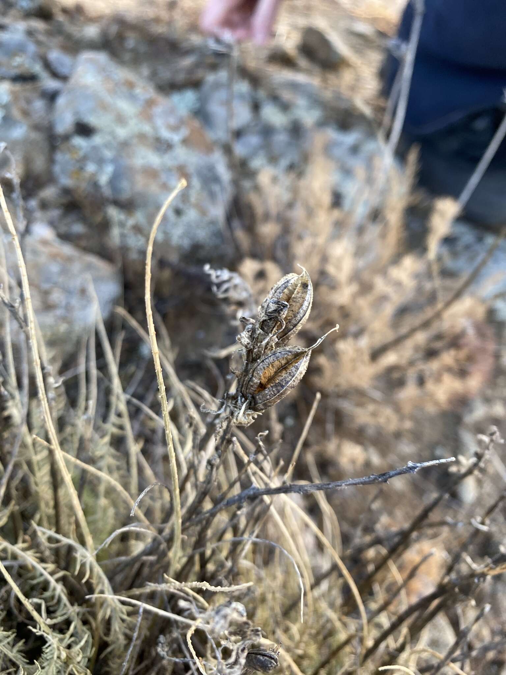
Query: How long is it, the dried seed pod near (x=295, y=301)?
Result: 0.6 inches.
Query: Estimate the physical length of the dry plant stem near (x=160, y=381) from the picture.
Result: Roughly 3.1 inches at its longest.
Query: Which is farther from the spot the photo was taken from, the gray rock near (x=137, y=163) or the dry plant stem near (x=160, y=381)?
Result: The gray rock is further away.
